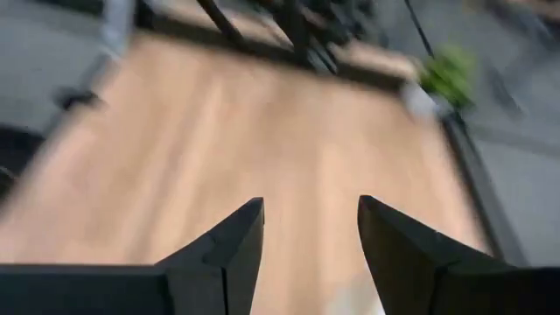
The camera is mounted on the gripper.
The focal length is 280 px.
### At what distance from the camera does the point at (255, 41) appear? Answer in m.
About 0.711 meters.

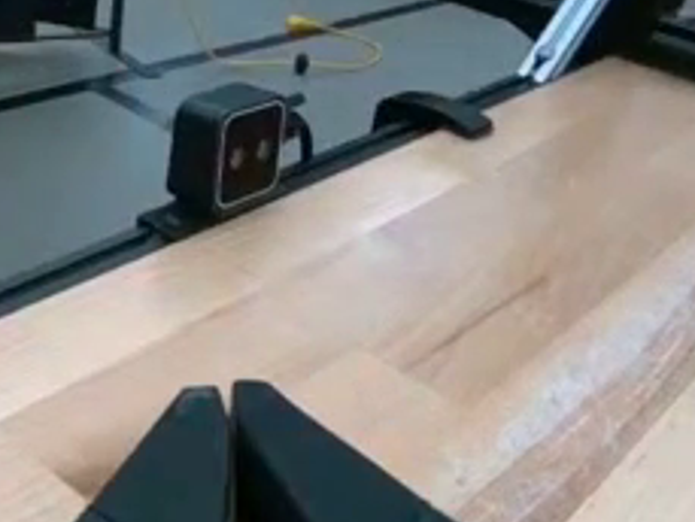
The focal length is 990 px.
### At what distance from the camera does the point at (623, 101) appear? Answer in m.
About 0.670 meters.

